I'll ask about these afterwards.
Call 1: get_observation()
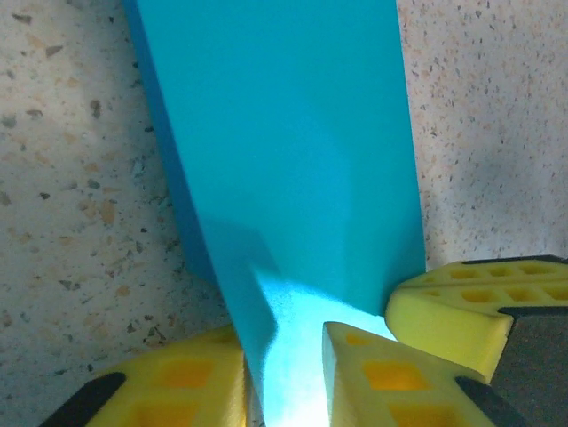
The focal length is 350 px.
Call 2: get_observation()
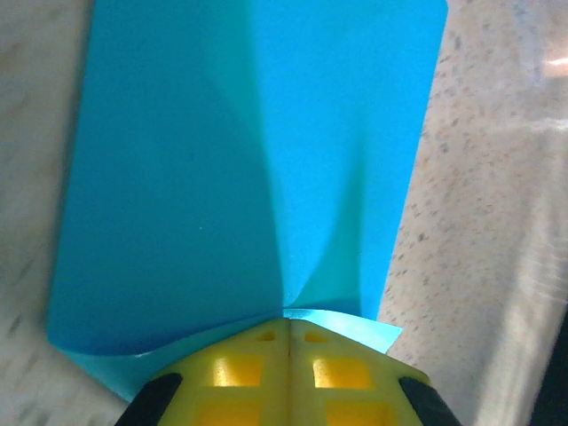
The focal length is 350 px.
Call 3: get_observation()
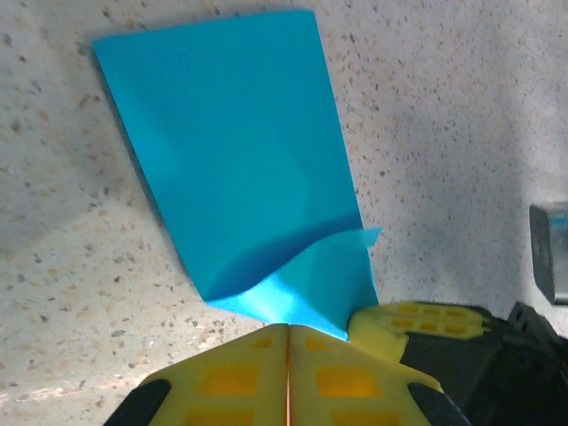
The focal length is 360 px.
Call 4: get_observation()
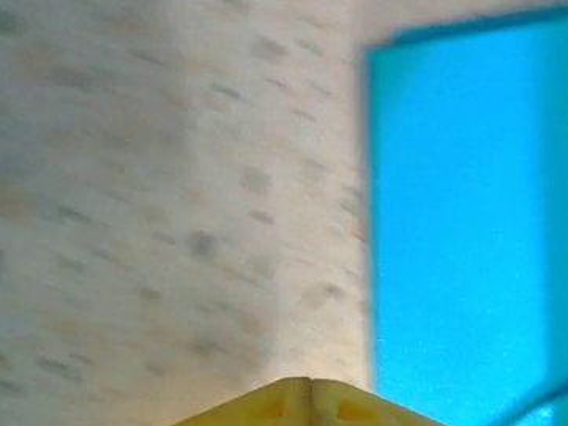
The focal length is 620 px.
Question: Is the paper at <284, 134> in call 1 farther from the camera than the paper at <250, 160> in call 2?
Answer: Yep

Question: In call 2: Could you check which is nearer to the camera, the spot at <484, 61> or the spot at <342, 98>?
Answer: The spot at <342, 98>

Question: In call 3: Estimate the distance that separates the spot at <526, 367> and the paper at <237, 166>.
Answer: 0.146 m

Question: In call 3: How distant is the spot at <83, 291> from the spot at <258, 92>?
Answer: 0.104 m

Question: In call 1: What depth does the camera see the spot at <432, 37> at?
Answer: 0.142 m

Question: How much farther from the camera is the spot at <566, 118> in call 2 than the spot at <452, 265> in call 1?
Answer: 0.129 m

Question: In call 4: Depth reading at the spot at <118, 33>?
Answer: 0.072 m

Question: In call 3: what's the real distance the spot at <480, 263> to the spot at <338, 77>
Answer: 0.190 m

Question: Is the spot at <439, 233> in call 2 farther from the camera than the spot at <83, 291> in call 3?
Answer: Yep

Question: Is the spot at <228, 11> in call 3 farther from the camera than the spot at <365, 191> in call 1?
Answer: Yep

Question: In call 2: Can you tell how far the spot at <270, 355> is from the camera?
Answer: 0.071 m

